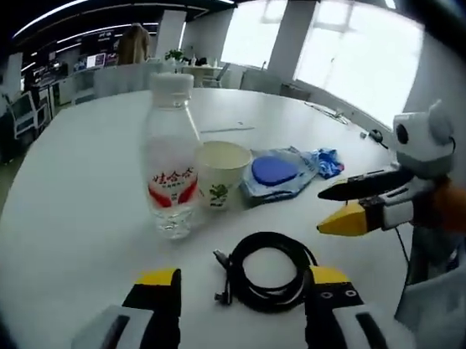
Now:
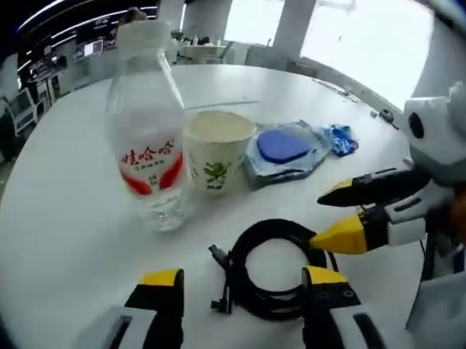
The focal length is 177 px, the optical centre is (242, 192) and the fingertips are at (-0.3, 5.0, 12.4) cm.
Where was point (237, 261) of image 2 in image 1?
[236, 262]
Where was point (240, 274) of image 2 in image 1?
[239, 273]
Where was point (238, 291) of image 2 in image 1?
[236, 288]
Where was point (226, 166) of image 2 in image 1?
[227, 187]
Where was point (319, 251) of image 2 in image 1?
[305, 257]
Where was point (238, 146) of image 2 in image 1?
[237, 171]
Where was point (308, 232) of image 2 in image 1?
[295, 242]
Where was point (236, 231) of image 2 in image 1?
[234, 240]
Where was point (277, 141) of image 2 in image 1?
[269, 166]
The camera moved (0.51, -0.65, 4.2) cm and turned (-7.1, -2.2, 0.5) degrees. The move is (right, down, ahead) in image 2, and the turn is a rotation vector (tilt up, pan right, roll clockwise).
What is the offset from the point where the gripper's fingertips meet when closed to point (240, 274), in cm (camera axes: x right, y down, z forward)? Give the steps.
Same point in image 1: (239, 273)
Lens distortion: small
Without the rotation = (239, 273) rotated by (7.1, 2.2, -0.5) degrees = (246, 248)
Shift in y = 248 − 274 = -26 px
Pixels from centre = 248 − 192 = 56 px
Depth = (focal length × move down − pixels from centre × move ahead) ÷ shift = (177 × (-0.65) − 56 × 4.2) ÷ (-26) = (-115.05 − 235.2) ÷ (-26) = -350.25 ÷ (-26) = 13.5 cm
Right of the camera ≈ -0.2 cm
Down from the camera ≈ 6.8 cm
Offset = (right, down, depth) − fingertips = (-0.2, 6.8, 13.5) − (-0.3, 5.0, 12.4) = (0.1, 1.8, 1.1) cm
Between the fingers? maybe
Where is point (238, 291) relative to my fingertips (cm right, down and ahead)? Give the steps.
Same point in image 1: (236, 288)
Lens distortion: large, but it mostly cancels out here
Without the rotation = (236, 288) rotated by (7.1, 2.2, -0.5) degrees = (244, 261)
Shift in y = 261 − 291 = -30 px
Pixels from centre = 261 − 192 = 69 px
Depth = (focal length × move down − pixels from centre × move ahead) ÷ shift = (177 × (-0.65) − 69 × 4.2) ÷ (-30) = (-115.05 − 289.8) ÷ (-30) = -404.85 ÷ (-30) = 13.5 cm
Right of the camera ≈ -0.4 cm
Down from the camera ≈ 8.5 cm
Offset = (right, down, depth) − fingertips = (-0.4, 8.5, 13.5) − (-0.3, 5.0, 12.4) = (-0.1, 3.5, 1.1) cm
Between the fingers? no
